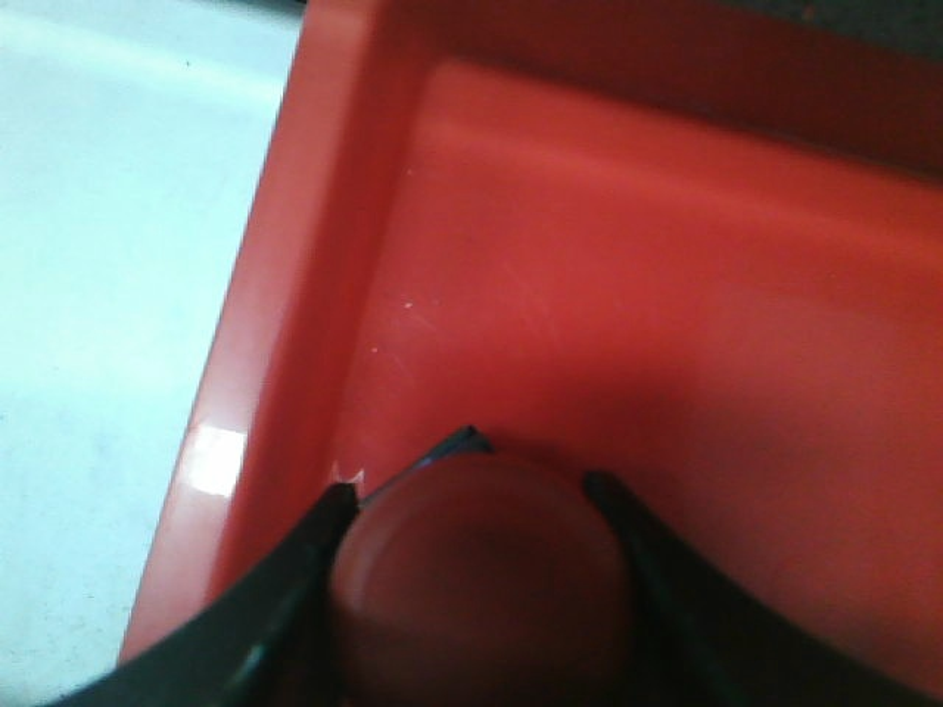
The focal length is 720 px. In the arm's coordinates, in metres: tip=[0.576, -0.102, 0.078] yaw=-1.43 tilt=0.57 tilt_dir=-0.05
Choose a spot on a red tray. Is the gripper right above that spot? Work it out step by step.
Red tray: pixel (538, 227)
Where the gripper would land: (485, 535)
Error right in the image ≈ 0.020 m
Error up in the image ≈ 0.068 m
Image right, in the arm's axes = (cos(yaw), sin(yaw)) = (cos(-1.43), sin(-1.43)) = (0.140, -0.990)
Image up, in the arm's axes = (-sin(yaw), cos(yaw)) = (0.990, 0.140)
Move = error right × image right + error up × image up = 0.020 × (0.140, -0.990) + 0.068 × (0.990, 0.140) = (0.070, -0.010) m
Target = tip + move = (0.576, -0.102) + (0.070, -0.010) = (0.646, -0.112) m
Length of the move = √(0.070² + (-0.010)²) = 0.071 m
Lined up (within 0.02 m)? 0.071 ≥ 0.02, so no
